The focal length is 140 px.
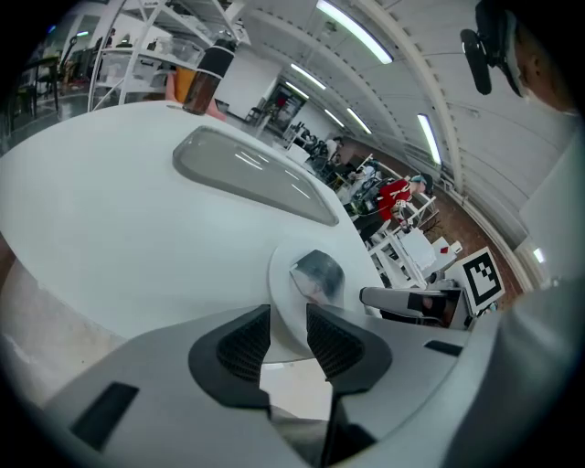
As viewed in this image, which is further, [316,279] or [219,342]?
[316,279]

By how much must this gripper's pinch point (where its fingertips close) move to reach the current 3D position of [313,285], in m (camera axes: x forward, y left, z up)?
(0.032, -0.015, -0.002)

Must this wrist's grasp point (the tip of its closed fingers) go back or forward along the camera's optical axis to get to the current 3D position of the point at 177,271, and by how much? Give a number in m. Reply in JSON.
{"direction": "back", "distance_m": 0.021}

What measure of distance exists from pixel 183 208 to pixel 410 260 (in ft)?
5.666

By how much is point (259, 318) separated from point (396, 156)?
5.746m

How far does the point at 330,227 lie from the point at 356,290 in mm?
157

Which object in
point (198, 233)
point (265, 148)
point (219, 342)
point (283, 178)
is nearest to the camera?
point (219, 342)

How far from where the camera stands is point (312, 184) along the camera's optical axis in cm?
45.9

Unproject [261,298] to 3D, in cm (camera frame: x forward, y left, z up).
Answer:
(12.0, 2.7, -6.0)

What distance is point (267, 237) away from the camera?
0.174 meters

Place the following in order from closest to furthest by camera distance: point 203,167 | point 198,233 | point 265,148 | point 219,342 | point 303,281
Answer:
point 219,342, point 198,233, point 303,281, point 203,167, point 265,148

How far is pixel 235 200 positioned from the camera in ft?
0.585

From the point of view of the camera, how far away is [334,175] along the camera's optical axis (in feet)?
13.510

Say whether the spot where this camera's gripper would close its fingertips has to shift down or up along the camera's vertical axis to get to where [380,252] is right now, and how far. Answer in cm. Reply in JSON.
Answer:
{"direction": "down", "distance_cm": 15.4}

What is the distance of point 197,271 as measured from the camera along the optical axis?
100 millimetres

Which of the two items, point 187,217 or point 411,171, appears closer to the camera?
point 187,217

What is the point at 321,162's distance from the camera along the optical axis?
3.674m

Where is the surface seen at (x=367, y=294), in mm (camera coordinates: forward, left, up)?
(160, -101, -80)

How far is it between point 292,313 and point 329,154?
4373mm

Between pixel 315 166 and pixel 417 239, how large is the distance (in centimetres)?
332.3

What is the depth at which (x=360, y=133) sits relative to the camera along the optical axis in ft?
14.693

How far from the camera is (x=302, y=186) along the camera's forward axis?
376 millimetres

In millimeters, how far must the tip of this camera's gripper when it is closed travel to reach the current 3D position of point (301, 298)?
30

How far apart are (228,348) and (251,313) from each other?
0.106ft

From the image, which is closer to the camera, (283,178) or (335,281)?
(335,281)

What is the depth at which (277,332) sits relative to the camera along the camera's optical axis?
0.107 m

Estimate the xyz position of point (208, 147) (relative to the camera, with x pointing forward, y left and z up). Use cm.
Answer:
(21.7, 15.8, 16.6)
